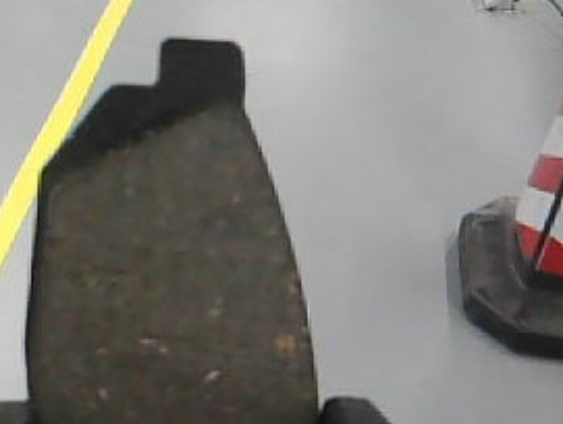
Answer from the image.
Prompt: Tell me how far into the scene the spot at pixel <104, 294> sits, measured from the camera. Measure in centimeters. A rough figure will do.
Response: 13 cm

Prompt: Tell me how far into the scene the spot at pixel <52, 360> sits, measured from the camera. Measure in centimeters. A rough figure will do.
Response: 12 cm

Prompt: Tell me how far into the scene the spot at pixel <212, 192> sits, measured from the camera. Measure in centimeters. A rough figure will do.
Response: 14 cm

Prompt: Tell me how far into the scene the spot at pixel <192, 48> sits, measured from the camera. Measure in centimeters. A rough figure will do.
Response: 16 cm

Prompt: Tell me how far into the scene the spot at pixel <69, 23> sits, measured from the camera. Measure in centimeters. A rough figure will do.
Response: 248 cm

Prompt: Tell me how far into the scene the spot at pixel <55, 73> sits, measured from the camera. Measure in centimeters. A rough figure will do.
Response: 226 cm

